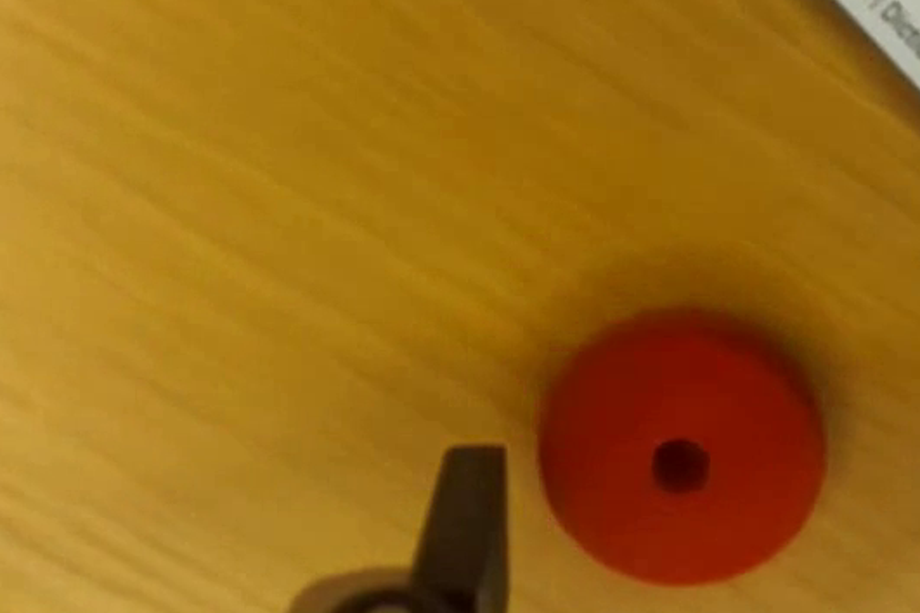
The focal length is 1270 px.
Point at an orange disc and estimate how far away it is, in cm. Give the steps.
Position in the image: (680, 433)
Edges: (539, 448), (823, 448)
Apparent size = 823 - 539 = 284 px
Real size ≈ 3.6 cm
Distance = focal length * real size / apparent size = 1270 * 3.6 / 284 = 16.1 cm
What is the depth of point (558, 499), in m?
0.164
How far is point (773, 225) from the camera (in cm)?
16.0
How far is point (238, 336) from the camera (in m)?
0.166
